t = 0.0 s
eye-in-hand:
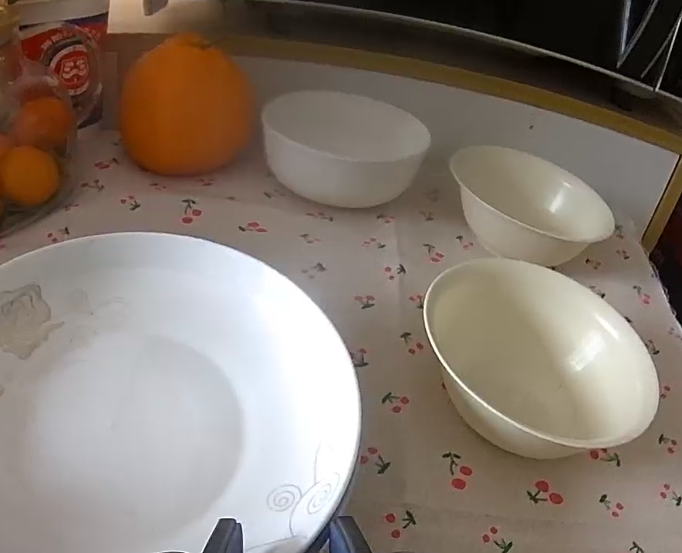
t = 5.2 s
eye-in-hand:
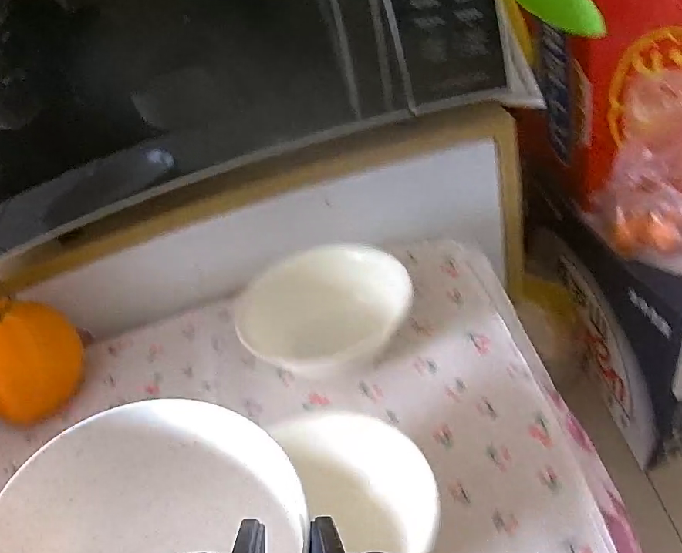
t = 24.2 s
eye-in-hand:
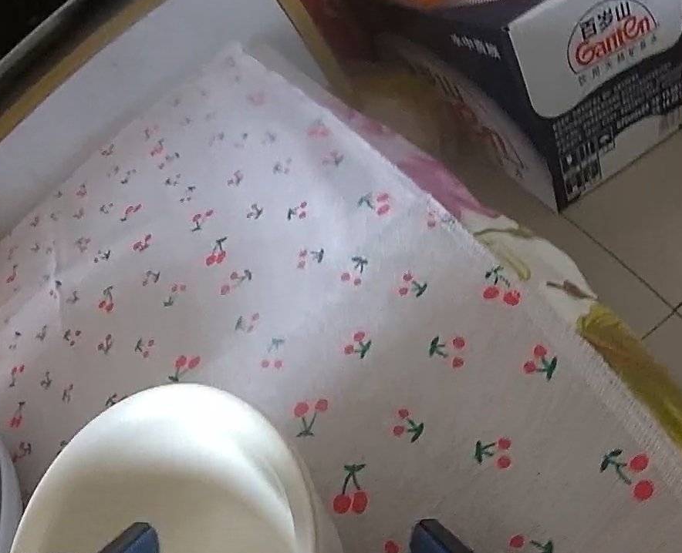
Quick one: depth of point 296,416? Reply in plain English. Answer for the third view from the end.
Seen from the camera, point 296,416 lies at a depth of 0.173m.
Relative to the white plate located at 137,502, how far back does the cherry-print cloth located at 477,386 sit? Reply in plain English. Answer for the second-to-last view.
The cherry-print cloth located at 477,386 sits deeper in the scene than the white plate located at 137,502, by 0.171m.
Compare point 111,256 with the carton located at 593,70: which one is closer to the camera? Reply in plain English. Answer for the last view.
When point 111,256 and the carton located at 593,70 are compared by distance to the camera, the closer is point 111,256.
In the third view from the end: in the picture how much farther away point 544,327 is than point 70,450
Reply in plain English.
The difference in camera distance, point 544,327 minus point 70,450, is 0.115m.
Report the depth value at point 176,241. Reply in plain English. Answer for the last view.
Point 176,241 is at a depth of 0.308m.
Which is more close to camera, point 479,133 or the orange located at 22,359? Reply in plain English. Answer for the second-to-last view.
Measured from the camera, the closer of point 479,133 and the orange located at 22,359 is the orange located at 22,359.
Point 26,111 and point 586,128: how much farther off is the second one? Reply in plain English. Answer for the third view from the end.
From the viewpoint, point 586,128 is farther than point 26,111 by approximately 0.140m.
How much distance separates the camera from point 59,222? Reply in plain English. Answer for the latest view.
The distance from the camera to point 59,222 is 0.401m.
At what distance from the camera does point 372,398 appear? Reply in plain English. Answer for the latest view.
Point 372,398 sits 0.193m from the camera.
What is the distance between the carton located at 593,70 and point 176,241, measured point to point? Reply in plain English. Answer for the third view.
The segment joining the carton located at 593,70 and point 176,241 has a length of 0.428m.
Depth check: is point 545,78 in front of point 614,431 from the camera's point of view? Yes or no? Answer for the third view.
No.
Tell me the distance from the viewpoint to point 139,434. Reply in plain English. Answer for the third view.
Relative to the camera, point 139,434 sits at a depth of 0.149m.
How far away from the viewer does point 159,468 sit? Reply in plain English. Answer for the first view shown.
Relative to the camera, point 159,468 sits at a depth of 0.166m.
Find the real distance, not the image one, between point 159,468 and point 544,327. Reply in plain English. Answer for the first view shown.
The distance separating point 159,468 and point 544,327 is roughly 0.199m.
